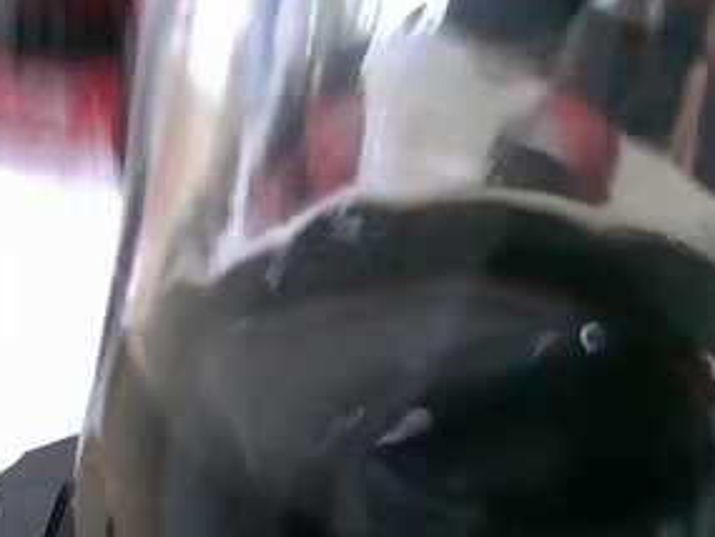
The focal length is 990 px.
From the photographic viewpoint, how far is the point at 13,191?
0.810ft

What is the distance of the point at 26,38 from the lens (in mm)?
259

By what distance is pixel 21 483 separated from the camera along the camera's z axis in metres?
0.07

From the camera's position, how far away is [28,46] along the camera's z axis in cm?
26.0

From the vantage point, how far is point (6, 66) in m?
0.26
